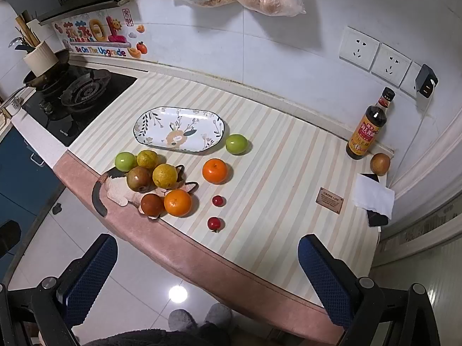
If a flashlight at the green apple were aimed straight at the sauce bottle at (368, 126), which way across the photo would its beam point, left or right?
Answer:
right
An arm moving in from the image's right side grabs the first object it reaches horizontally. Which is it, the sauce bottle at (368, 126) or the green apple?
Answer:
the sauce bottle
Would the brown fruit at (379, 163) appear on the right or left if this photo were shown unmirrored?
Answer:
right
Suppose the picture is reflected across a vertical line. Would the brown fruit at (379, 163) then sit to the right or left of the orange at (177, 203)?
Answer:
left
